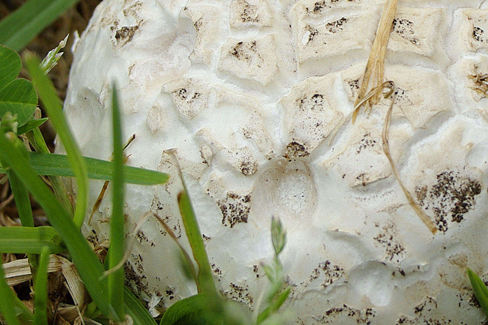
Estimate the distance between the camera and the puffball mushroom.
180 millimeters
How much is the distance from the green grass blade @ <116, 213> to the dry grass blade @ <388, 18>?
56 millimeters
